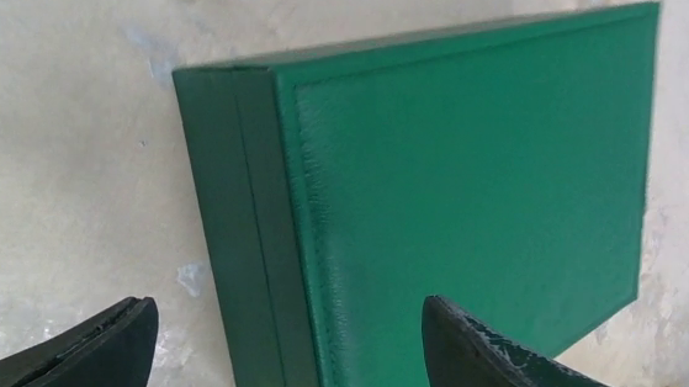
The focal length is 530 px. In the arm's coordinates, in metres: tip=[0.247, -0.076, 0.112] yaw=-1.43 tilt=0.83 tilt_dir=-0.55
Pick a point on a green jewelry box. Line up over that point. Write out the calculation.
Green jewelry box: pixel (420, 160)
Going straight down, the gripper lands at: (158, 231)
Error right in the picture ≈ 0.066 m
Error up in the picture ≈ 0.035 m
Picture right, in the arm's axes = (cos(yaw), sin(yaw)) = (cos(-1.43), sin(-1.43)) = (0.140, -0.990)
Picture up, in the arm's axes = (-sin(yaw), cos(yaw)) = (0.990, 0.140)
Move = error right * picture right + error up * picture up = 0.066 * (0.140, -0.990) + 0.035 * (0.990, 0.140) = (0.044, -0.060) m
Target = tip + move = (0.247, -0.076) + (0.044, -0.060) = (0.291, -0.136) m
Length of the move = sqrt(0.044^2 + (-0.060)^2) = 0.074 m
Lined up before moving (within 0.02 m)? 0.074 >= 0.02, so no
